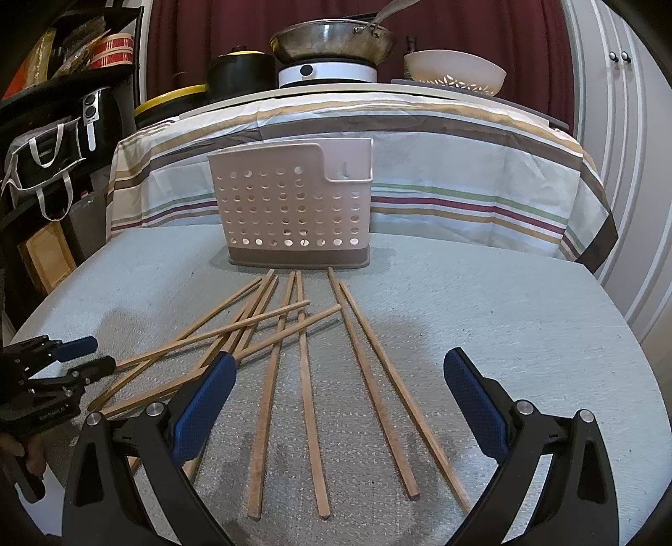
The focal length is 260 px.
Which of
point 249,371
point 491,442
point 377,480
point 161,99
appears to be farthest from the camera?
point 161,99

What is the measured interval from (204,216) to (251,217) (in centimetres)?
35.1

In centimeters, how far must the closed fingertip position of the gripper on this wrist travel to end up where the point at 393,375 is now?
7.0

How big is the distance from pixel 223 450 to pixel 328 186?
0.247 meters

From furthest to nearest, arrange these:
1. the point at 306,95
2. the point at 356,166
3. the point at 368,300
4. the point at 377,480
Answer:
the point at 306,95 > the point at 356,166 > the point at 368,300 > the point at 377,480

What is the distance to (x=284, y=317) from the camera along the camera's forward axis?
232 millimetres

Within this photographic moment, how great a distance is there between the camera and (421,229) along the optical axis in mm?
450

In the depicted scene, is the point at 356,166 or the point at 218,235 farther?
the point at 218,235

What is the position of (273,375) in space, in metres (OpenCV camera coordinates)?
(-0.049, 0.069, 0.180)

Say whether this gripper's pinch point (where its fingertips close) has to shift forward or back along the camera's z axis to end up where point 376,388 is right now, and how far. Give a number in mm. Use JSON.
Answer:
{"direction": "forward", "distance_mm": 41}

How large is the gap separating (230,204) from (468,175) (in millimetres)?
373

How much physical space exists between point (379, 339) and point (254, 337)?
4.31 inches

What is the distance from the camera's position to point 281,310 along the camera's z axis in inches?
9.07

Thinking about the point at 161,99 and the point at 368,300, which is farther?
the point at 161,99

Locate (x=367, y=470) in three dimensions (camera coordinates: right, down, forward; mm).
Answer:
(17, 114, 125)

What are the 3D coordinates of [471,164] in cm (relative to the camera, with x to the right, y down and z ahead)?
(22.4, -20.1, 35.9)

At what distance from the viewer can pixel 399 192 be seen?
42.0 cm

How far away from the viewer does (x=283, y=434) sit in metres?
0.145

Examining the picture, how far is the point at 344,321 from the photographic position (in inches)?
9.00

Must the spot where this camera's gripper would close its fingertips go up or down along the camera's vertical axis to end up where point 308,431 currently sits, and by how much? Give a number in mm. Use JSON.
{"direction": "down", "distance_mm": 60}

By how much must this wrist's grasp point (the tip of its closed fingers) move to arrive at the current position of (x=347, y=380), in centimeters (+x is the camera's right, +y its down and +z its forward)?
(0.6, 3.6, 5.1)

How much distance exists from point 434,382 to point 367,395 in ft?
0.171

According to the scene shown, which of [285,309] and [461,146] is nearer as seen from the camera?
[285,309]

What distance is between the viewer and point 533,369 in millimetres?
170

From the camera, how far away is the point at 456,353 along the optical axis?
0.337 ft

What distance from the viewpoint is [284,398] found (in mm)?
168

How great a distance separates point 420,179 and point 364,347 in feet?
1.058
